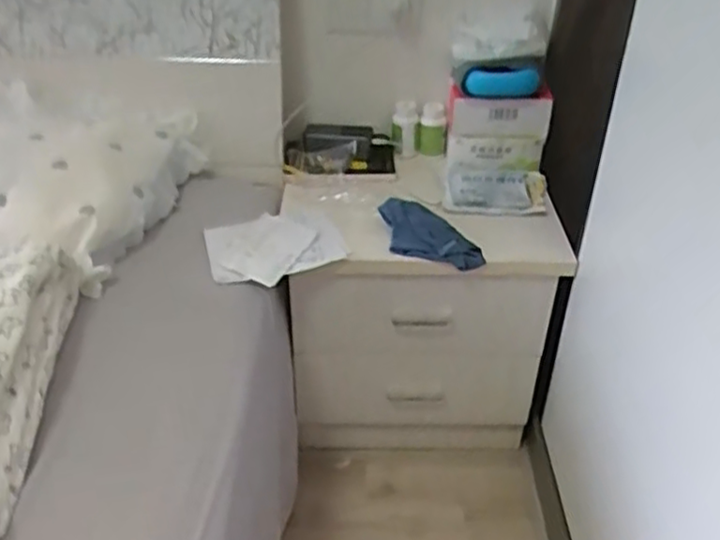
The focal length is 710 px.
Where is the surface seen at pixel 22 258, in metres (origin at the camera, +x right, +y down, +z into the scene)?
(-0.417, -0.014, 0.877)

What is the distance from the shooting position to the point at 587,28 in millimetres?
1221

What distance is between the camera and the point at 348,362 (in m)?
1.280

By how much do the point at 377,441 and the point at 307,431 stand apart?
139mm

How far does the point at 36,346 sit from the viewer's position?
82.0cm

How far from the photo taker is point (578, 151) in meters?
1.322

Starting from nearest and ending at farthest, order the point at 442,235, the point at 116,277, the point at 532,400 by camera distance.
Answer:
1. the point at 116,277
2. the point at 442,235
3. the point at 532,400

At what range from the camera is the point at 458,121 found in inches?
50.93

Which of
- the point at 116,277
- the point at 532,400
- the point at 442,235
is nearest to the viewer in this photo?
the point at 116,277

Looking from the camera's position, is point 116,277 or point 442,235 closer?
point 116,277

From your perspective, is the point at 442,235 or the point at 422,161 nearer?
the point at 442,235

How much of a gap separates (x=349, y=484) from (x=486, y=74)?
783 mm

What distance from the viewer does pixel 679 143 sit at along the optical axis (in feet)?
3.406

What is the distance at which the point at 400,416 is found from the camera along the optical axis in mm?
1352

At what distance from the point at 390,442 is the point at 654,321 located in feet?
1.774

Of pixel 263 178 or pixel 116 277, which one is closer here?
pixel 116 277

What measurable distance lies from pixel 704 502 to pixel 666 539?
3.47 inches

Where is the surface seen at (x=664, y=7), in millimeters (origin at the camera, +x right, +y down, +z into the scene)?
(392, -339, 917)

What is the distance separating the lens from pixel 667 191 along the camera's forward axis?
1.074 metres

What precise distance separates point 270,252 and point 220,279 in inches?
4.18

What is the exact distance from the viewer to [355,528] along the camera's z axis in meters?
1.269

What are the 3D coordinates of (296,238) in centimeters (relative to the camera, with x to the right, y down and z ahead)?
(-10.3, -5.1, 115.2)

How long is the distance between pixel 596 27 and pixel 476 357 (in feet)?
1.985
